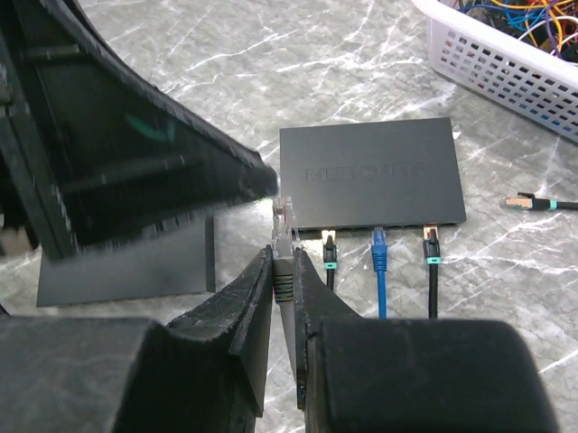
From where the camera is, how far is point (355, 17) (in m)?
0.396

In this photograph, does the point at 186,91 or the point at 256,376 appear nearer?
the point at 256,376

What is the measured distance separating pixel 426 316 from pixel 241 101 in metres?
0.281

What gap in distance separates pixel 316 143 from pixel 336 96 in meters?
0.075

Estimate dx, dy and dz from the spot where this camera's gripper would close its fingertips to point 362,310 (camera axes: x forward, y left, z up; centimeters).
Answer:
(16.2, -6.4, -6.6)

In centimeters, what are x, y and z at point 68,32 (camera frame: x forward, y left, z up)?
(10.2, 6.6, 5.3)

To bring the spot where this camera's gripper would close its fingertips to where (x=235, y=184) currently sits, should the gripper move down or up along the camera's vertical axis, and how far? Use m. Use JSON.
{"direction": "up", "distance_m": 0.031}

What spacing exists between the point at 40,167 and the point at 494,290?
1.079 feet

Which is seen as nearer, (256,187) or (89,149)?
(89,149)

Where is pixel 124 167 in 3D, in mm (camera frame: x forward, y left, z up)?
(126, 61, 17)

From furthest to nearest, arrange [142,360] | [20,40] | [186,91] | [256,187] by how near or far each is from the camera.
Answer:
1. [186,91]
2. [256,187]
3. [20,40]
4. [142,360]

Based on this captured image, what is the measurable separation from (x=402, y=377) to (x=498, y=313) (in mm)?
323

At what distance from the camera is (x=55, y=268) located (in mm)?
323

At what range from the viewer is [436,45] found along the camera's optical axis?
31.7 cm

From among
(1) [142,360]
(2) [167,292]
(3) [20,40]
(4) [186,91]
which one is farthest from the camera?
(4) [186,91]

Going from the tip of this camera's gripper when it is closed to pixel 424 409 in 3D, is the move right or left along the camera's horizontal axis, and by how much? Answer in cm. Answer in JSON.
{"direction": "right", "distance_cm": 1.6}

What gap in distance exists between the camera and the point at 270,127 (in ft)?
1.211

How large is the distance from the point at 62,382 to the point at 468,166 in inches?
14.32

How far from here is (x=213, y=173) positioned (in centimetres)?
14.1

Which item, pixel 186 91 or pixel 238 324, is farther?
pixel 186 91

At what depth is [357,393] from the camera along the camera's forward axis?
30 mm

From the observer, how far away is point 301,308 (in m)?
0.086

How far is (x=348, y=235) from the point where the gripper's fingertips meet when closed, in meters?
0.190

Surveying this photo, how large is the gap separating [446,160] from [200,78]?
0.894 ft

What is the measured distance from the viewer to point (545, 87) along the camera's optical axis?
0.280m

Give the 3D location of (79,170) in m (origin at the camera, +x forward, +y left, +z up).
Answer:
(0.121, 0.074, 0.015)

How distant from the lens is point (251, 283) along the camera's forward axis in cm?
10.3
